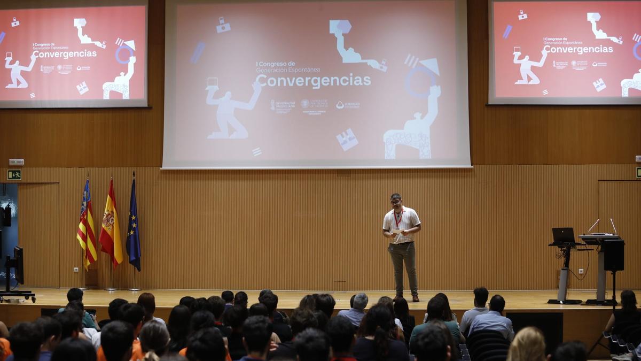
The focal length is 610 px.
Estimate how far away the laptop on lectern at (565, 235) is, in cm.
836.7
